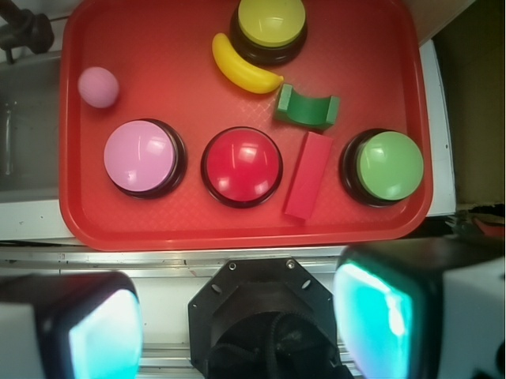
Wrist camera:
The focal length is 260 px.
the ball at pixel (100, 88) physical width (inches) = 1.7
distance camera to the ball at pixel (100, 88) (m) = 0.263
